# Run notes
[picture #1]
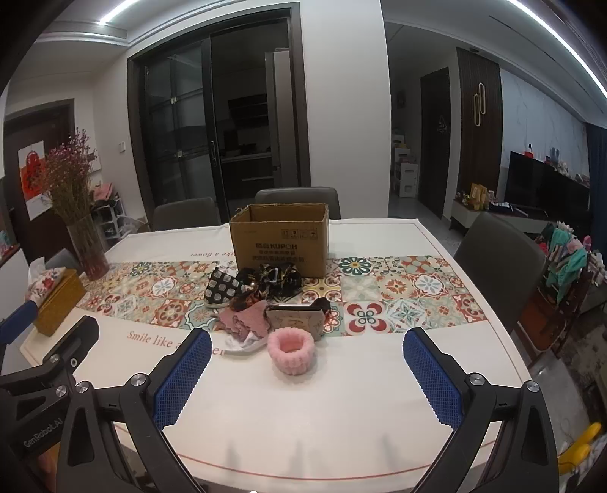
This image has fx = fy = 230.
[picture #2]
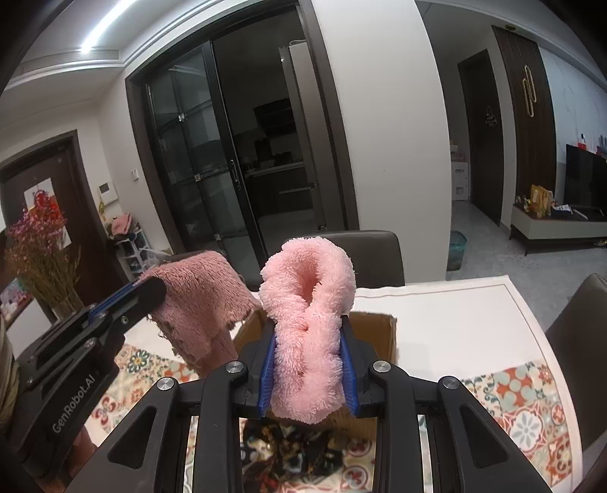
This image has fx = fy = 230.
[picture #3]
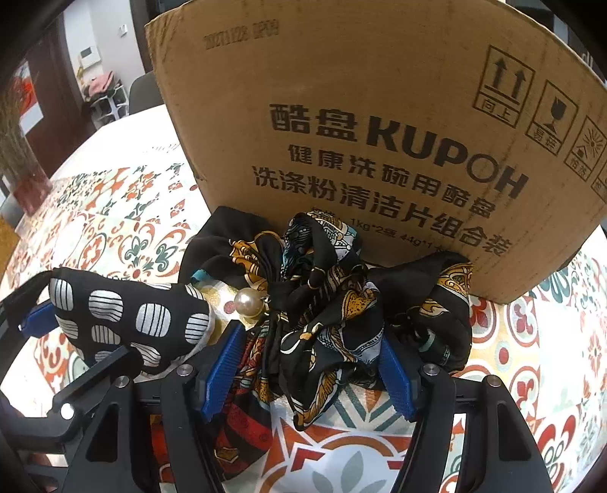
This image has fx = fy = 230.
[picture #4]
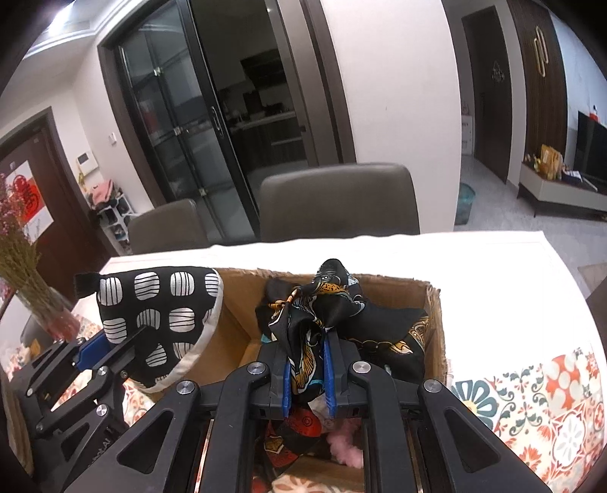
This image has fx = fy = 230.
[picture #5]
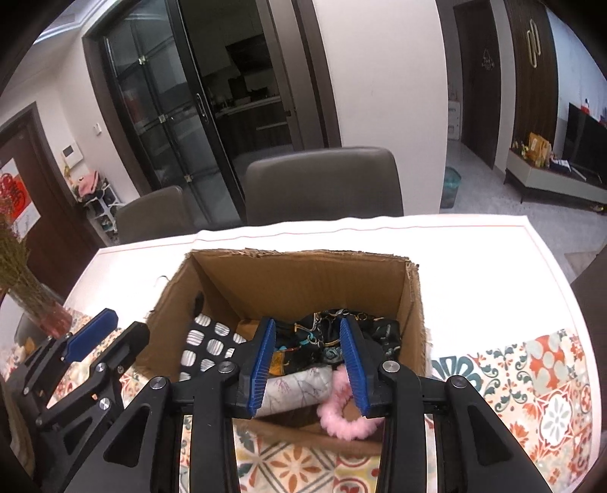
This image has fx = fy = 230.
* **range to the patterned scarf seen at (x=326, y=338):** 0.204 metres.
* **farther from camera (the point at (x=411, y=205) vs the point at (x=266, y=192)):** The point at (x=411, y=205).
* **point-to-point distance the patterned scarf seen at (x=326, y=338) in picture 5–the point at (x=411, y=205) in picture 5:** 1.353 metres.
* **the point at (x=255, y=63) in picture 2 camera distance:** 2.296 metres.
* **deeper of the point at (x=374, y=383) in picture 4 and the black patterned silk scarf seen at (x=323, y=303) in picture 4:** The black patterned silk scarf seen at (x=323, y=303) in picture 4.
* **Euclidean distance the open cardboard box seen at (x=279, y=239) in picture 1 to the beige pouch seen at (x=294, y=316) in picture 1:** 0.208 metres.
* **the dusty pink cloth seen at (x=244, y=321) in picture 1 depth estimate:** 0.427 metres.
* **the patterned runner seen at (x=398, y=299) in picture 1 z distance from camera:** 0.502 metres.
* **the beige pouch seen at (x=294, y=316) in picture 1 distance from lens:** 0.398 metres.
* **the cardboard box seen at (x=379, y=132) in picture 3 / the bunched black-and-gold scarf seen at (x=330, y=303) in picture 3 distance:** 0.068 metres.
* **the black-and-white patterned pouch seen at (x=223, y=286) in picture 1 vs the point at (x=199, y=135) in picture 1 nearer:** The black-and-white patterned pouch seen at (x=223, y=286) in picture 1.
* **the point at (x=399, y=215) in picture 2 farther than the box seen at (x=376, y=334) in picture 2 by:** 0.972 metres.
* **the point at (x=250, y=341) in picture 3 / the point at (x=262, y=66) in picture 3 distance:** 0.119 metres.
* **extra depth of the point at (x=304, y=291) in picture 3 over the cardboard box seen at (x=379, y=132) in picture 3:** 0.031 metres.
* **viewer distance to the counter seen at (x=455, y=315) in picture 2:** 0.453 metres.
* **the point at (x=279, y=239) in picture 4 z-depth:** 0.574 metres.
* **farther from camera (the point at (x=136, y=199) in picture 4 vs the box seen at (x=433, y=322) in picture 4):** The point at (x=136, y=199) in picture 4.
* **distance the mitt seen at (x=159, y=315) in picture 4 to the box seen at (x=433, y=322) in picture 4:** 0.184 metres.
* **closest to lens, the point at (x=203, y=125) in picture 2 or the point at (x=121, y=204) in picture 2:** The point at (x=203, y=125) in picture 2.
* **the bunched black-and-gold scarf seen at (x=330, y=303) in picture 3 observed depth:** 0.094 metres.
